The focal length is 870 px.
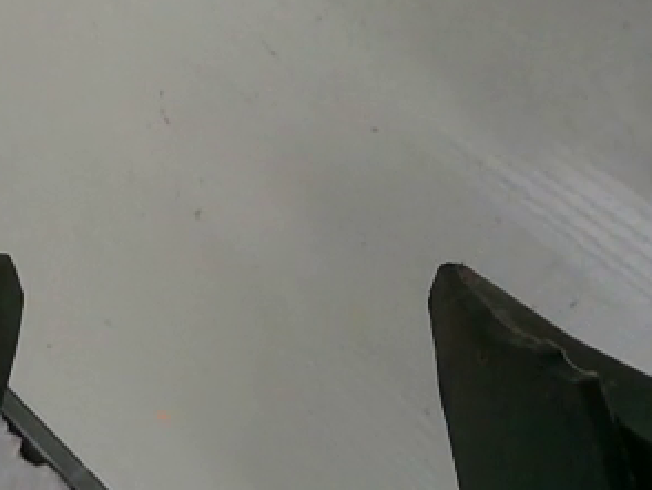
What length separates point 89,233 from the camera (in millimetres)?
314

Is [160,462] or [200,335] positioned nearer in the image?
[200,335]

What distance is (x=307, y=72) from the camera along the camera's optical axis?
25.0cm

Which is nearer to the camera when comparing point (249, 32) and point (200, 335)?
point (249, 32)

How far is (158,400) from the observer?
32.3 centimetres

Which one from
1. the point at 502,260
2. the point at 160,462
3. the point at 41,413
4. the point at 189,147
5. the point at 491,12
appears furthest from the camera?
the point at 41,413

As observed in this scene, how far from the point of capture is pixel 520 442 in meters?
0.107

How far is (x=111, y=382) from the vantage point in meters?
0.332

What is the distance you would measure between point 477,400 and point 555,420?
0.098ft

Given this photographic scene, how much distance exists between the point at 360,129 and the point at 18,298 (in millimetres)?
126

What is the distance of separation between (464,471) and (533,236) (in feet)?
0.368

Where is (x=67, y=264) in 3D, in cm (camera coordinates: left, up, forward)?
(9.8, -0.8, 32.5)

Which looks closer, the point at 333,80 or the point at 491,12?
the point at 491,12

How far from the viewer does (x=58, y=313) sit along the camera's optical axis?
1.101ft

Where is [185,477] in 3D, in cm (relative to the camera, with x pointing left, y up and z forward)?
(5.3, -8.7, 32.9)

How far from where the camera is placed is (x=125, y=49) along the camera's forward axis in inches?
11.00

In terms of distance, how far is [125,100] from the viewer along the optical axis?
0.939 ft

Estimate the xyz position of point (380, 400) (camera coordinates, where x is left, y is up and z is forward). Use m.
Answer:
(-0.016, -0.048, 0.275)

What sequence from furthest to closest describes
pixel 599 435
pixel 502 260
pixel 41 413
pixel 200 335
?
pixel 41 413, pixel 200 335, pixel 502 260, pixel 599 435

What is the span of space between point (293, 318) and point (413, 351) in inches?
1.61

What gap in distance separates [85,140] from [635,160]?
0.182 metres

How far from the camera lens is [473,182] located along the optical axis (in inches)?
9.34

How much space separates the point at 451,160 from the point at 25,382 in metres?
0.216
